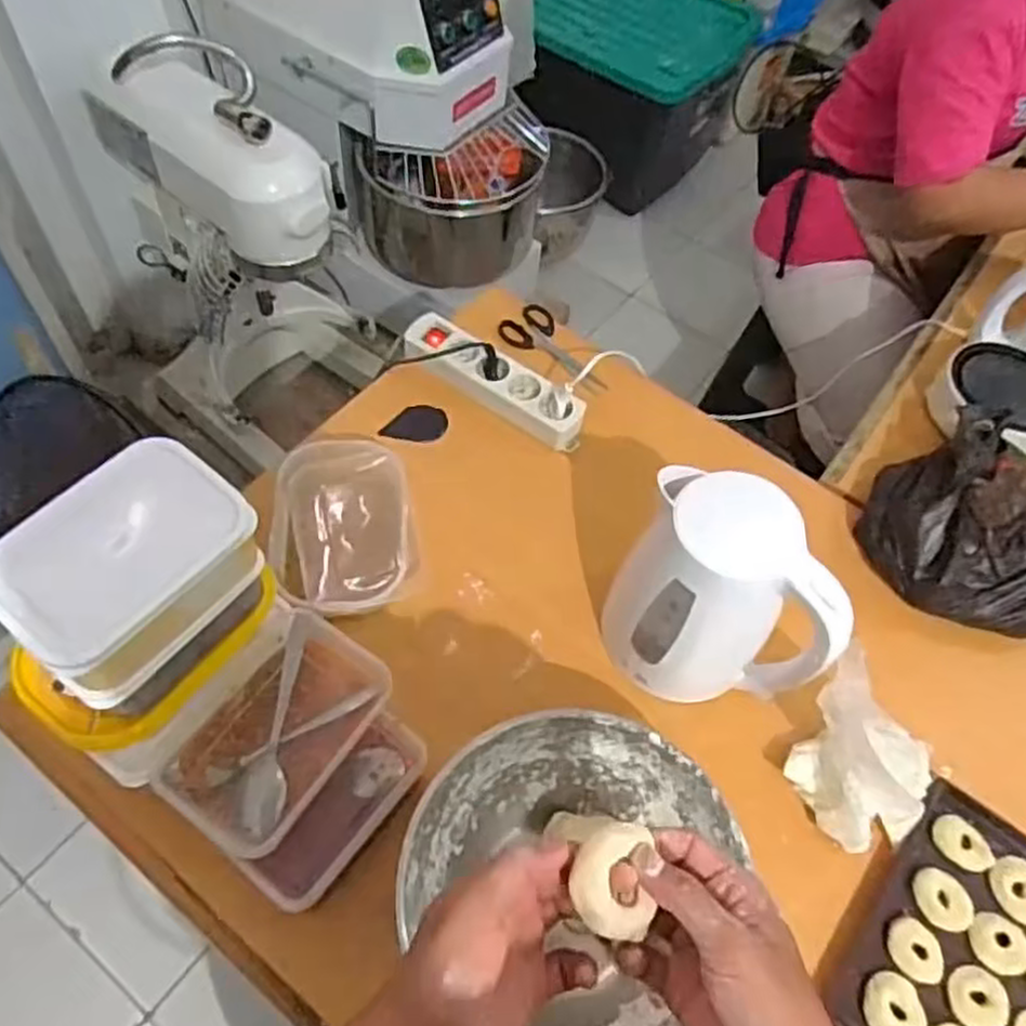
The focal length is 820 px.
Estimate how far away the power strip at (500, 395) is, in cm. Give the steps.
Edge pixels: (408, 327), (580, 433)
Actual size ≈ 23.4 cm
Size in the image = √((580 - 408)² + (433 - 327)²) = 202 px
Depth = focal length · actual size / size in the image = 820 · 23.4 / 202 = 95.0 cm
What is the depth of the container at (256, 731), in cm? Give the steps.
Edge pixels: (345, 635), (197, 828)
Actual size ≈ 19.3 cm
Size in the image = √((345 - 197)² + (828 - 635)²) = 243 px
Depth = focal length · actual size / size in the image = 820 · 19.3 / 243 = 65.1 cm
